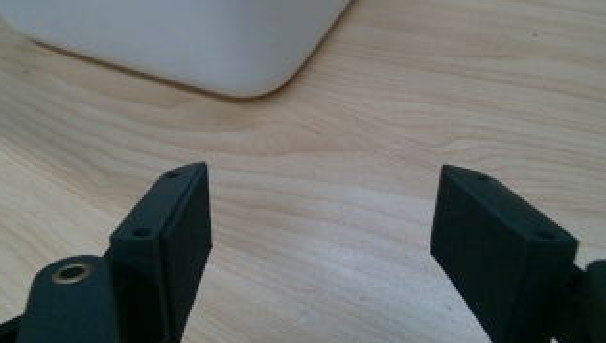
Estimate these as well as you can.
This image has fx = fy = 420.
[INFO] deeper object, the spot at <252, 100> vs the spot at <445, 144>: The spot at <252, 100>
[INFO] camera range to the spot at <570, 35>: 24.5 centimetres
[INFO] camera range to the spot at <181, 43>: 20.8 centimetres
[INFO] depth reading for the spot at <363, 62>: 25.1 centimetres
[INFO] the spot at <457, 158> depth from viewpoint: 20.1 centimetres
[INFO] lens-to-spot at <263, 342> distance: 16.0 centimetres
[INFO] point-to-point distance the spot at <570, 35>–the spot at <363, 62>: 11.9 centimetres
